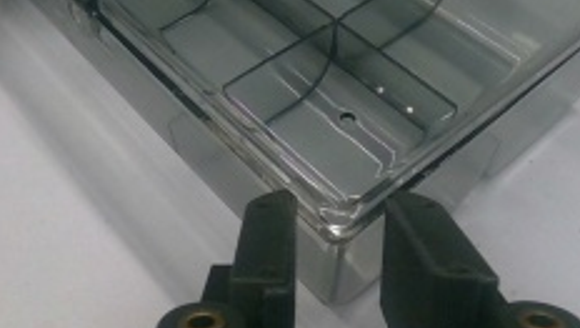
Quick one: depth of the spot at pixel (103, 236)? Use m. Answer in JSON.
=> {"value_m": 0.150}
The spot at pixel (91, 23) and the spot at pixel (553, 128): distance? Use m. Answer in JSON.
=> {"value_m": 0.144}
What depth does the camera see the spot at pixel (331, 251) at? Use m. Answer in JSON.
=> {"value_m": 0.089}
